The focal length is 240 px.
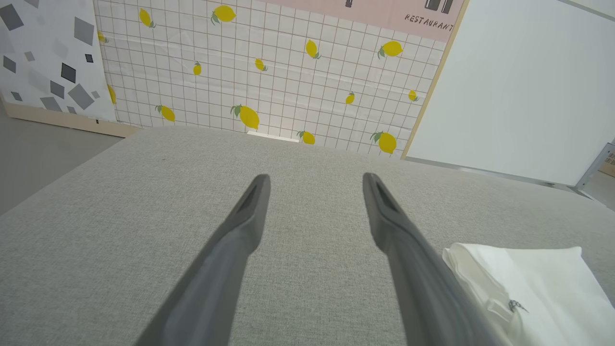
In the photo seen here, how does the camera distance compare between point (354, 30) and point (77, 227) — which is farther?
point (354, 30)

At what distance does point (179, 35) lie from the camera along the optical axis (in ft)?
2.685

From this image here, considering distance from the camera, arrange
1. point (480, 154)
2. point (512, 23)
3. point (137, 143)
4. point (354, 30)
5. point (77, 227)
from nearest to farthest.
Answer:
1. point (77, 227)
2. point (137, 143)
3. point (354, 30)
4. point (512, 23)
5. point (480, 154)

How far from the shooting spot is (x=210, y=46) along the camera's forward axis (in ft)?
2.737

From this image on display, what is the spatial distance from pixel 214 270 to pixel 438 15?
3.287 feet

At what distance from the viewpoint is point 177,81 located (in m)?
0.903

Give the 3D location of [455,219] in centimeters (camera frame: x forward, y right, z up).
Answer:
(32.3, 20.7, -7.7)

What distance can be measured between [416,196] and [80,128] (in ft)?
4.619

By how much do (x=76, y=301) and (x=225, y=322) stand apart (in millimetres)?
201

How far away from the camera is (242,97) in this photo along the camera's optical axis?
0.925 m

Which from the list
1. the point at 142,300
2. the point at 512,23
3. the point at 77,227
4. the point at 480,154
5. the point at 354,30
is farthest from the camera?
the point at 480,154

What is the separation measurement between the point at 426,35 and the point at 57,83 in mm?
1476

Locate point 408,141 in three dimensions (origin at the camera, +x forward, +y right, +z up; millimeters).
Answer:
(994, 431, 99)

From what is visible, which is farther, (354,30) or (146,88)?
(146,88)

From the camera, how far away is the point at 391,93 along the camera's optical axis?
2.950 feet

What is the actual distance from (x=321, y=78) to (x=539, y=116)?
108.8 centimetres

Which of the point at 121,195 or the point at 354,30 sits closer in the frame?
the point at 121,195

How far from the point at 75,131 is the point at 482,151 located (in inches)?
78.24

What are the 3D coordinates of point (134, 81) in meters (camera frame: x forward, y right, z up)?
(0.908, -0.689, 0.332)

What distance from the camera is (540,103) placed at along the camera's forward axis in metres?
1.048

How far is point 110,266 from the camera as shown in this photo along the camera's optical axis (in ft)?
0.650

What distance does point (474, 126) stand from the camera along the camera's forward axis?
111.4cm

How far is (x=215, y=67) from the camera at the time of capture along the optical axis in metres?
0.871
